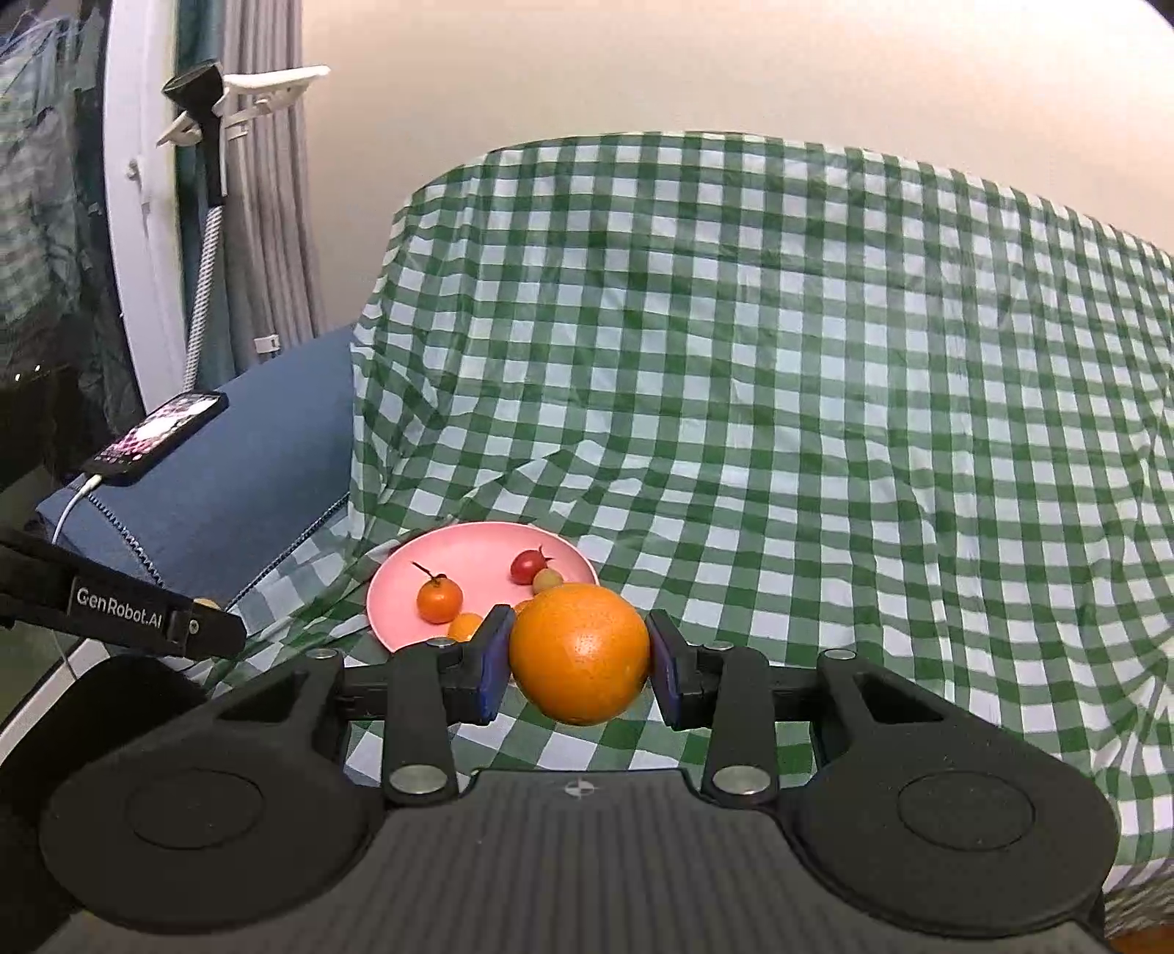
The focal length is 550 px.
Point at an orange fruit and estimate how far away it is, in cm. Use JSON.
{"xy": [580, 647], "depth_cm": 11.5}
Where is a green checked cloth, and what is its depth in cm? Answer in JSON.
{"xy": [817, 398], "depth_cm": 65.5}
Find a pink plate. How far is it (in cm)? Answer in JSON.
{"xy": [475, 555], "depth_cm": 51.9}
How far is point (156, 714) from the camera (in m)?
0.287
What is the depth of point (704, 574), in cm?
51.3
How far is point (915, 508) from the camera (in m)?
0.549
